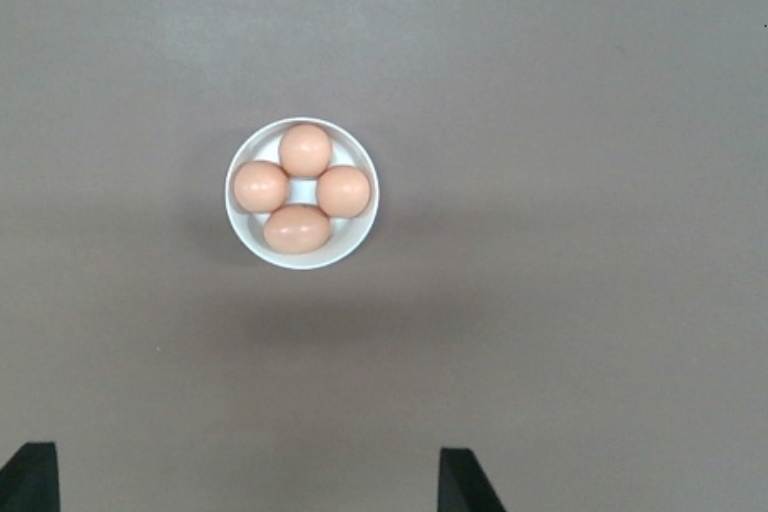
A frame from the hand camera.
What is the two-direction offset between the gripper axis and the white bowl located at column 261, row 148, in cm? It's 1.4 cm left and 8.0 cm up in the gripper's frame.
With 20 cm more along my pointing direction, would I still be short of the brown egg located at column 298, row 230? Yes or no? yes
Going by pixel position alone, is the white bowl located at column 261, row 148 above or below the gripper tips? The white bowl located at column 261, row 148 appears above the gripper tips in the image.
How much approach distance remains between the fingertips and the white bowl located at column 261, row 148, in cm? Something like 37.9 cm.
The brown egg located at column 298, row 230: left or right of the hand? Right, I think.
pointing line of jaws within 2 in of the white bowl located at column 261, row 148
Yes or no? no
